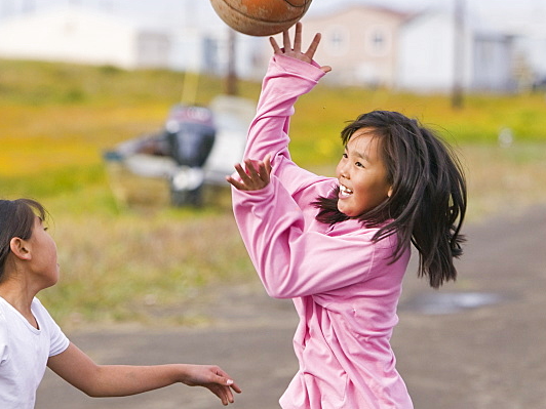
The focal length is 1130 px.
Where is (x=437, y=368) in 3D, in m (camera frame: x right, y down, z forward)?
(1.11, 1.11, 7.59)

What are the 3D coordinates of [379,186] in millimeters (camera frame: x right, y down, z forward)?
(278, -48, 2959)

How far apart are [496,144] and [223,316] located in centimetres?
2173

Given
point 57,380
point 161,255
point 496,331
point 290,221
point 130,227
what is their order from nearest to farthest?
point 290,221 → point 57,380 → point 496,331 → point 161,255 → point 130,227

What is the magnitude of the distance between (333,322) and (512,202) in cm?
1496

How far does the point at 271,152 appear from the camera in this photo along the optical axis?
305cm

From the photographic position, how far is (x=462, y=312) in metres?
9.49

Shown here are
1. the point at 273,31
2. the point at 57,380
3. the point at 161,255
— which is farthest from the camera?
the point at 161,255

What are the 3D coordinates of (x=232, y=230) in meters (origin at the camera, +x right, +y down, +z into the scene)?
(-0.47, 0.30, 13.26)

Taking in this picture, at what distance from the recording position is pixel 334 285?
114 inches

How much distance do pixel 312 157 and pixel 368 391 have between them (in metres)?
21.2

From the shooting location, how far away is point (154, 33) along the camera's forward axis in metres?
67.7

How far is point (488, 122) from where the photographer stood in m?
35.9

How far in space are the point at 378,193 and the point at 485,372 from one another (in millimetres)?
4820

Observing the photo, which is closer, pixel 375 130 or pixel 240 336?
pixel 375 130

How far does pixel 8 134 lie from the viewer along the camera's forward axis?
27.7 m

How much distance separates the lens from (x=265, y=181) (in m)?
2.78

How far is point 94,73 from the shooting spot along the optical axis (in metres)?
45.3

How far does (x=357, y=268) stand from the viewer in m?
2.88

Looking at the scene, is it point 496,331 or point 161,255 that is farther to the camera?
point 161,255

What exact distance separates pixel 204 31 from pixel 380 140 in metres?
64.9

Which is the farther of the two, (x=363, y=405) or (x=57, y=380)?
(x=57, y=380)

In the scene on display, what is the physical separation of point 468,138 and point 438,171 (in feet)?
92.7
